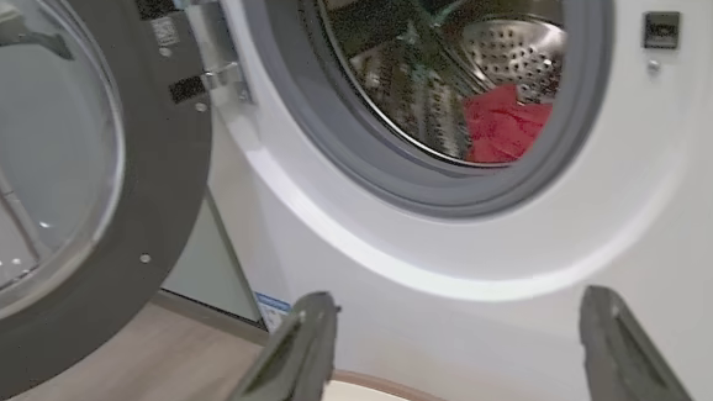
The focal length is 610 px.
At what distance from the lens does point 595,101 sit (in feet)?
1.266

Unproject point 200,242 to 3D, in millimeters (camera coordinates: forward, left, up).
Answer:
(817, 198, -56)

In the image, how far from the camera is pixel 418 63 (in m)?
0.803

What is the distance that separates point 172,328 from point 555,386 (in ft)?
2.311

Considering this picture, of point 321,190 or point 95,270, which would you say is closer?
point 95,270

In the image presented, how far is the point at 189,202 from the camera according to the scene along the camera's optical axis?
1.966ft

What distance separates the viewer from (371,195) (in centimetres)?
58.1

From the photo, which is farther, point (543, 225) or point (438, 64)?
point (438, 64)

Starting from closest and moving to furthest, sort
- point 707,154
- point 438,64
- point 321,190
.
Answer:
point 707,154 < point 321,190 < point 438,64

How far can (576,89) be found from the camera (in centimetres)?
38.8

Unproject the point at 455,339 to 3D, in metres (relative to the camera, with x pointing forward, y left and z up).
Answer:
(0.589, -0.098, -0.140)

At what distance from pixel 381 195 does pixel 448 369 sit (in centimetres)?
20.3

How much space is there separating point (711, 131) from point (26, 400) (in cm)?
101.2

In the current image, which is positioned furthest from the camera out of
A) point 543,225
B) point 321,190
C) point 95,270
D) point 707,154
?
point 321,190

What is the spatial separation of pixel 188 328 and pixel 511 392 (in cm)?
62.2

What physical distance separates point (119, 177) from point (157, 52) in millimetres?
110

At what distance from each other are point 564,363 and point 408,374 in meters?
0.210

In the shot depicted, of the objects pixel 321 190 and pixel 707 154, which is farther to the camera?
pixel 321 190

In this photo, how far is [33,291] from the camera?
530mm

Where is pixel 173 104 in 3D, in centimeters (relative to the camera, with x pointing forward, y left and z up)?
(55.9, 15.8, 8.4)

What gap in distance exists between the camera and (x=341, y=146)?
1.868 feet

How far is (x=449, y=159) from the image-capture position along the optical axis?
592 millimetres

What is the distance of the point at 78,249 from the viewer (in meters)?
0.542
